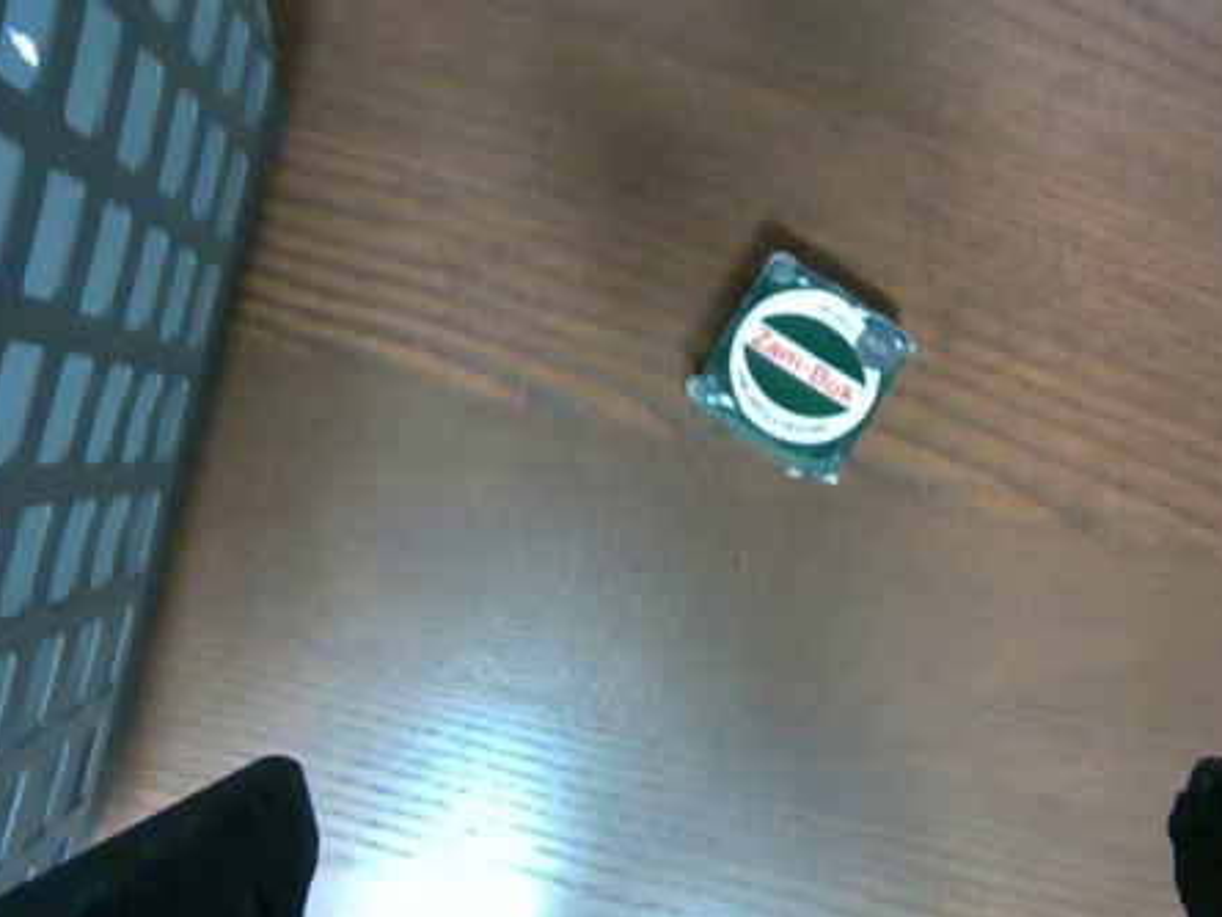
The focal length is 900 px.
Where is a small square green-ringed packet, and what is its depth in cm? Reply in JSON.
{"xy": [794, 384], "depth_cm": 32.4}
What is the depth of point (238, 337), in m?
0.323
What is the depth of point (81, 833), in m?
0.278
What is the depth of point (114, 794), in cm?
31.9
